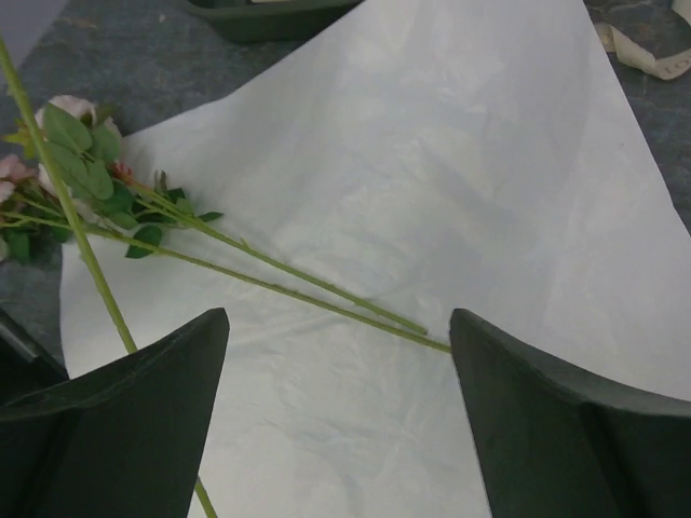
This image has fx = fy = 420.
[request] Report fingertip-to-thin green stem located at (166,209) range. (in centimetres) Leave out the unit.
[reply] 32.0
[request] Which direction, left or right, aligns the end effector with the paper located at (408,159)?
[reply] right
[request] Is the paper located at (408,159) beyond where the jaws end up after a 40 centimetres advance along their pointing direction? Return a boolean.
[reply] False
